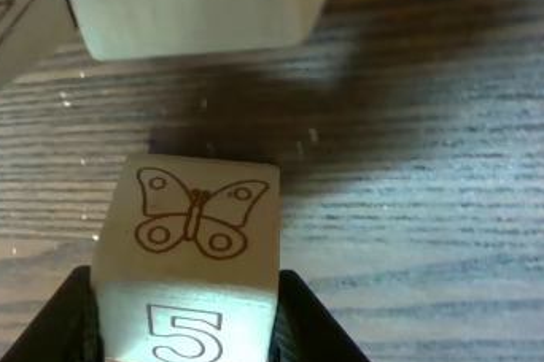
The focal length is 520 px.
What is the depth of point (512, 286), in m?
0.10
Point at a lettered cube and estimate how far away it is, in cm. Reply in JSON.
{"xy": [186, 258], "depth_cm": 8.5}
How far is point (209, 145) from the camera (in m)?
0.11
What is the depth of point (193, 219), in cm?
9.1
